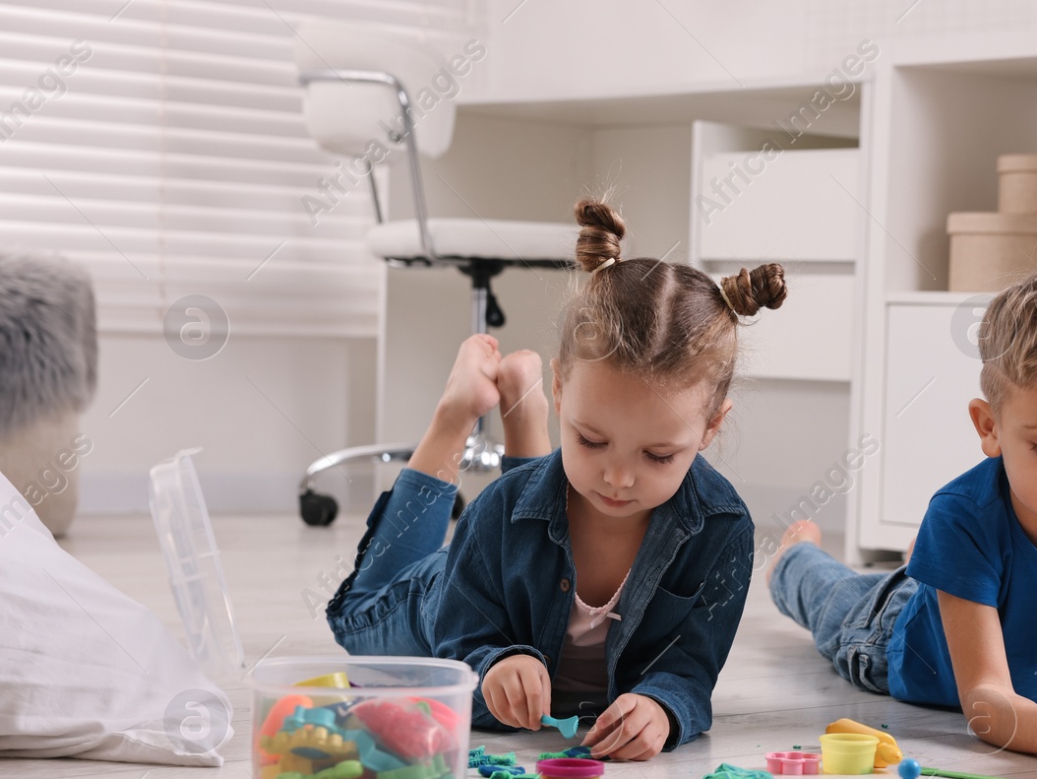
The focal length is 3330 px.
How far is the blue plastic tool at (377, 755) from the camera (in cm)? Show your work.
Edges: (346, 731), (391, 770)
True span across the line of sight ~ 4.8 cm
Span in the image = sqrt((391 - 346)**2 + (770 - 731)**2) = 60 px
Distance from the camera = focal length * true span / span in the image = 3330 * 4.8 / 60 = 266.4 cm
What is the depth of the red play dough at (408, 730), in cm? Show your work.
Edges: (362, 702), (439, 753)
True span across the line of sight ~ 7.4 cm
Span in the image = sqrt((439 - 362)**2 + (753 - 702)**2) = 92 px
Distance from the camera = focal length * true span / span in the image = 3330 * 7.4 / 92 = 267.8 cm
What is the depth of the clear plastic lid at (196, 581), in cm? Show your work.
Edges: (177, 453), (227, 686)
True span across the line of sight ~ 24.8 cm
Span in the image = sqrt((227 - 177)**2 + (686 - 453)**2) = 238 px
Distance from the camera = focal length * true span / span in the image = 3330 * 24.8 / 238 = 347.0 cm
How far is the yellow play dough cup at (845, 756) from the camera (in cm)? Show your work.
Edges: (820, 742), (878, 742)
True span across the line of sight ~ 5.3 cm
Span in the image = 878 - 820 = 58 px
Distance from the camera = focal length * true span / span in the image = 3330 * 5.3 / 58 = 304.3 cm
